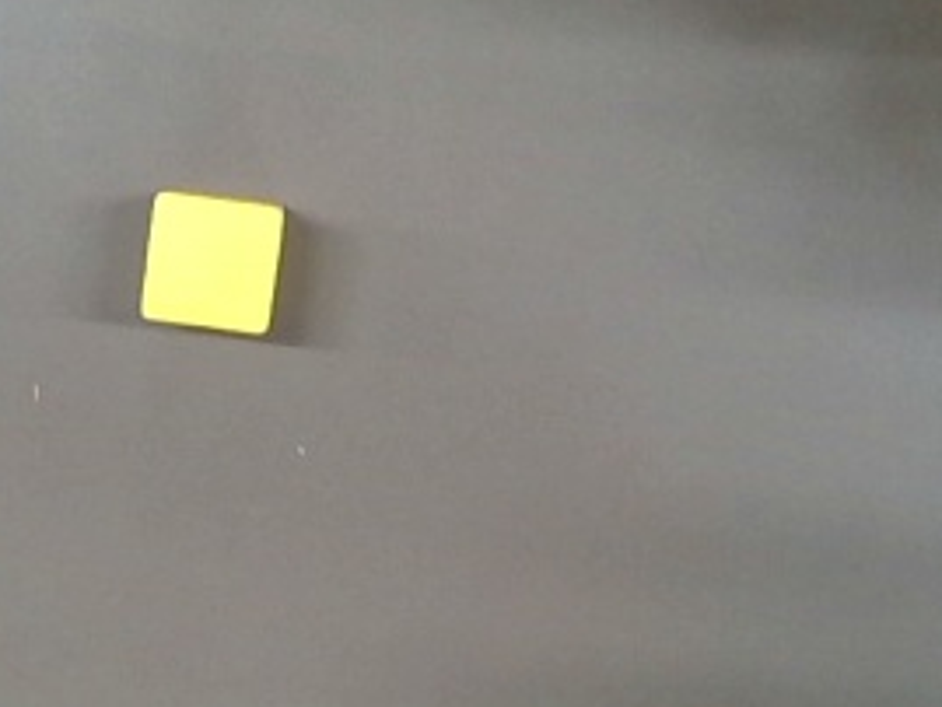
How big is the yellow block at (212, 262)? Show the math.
Physical span ≈ 4.9 cm
Edges: (205, 325), (221, 197)
Apparent span = √((221 − 205)² + (325 − 197)²) = 129 px
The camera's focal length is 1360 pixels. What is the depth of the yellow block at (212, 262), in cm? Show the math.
Depth = focal length × physical span ÷ apparent span = 1360 × 4.9 ÷ 129 = 51.7 cm
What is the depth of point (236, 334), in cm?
57.7
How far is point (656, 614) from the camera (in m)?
0.591
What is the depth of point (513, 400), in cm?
57.8
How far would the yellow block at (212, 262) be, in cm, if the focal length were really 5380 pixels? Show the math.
Depth = focal length × physical span ÷ apparent span = 5380 × 4.9 ÷ 129 = 204.4 cm
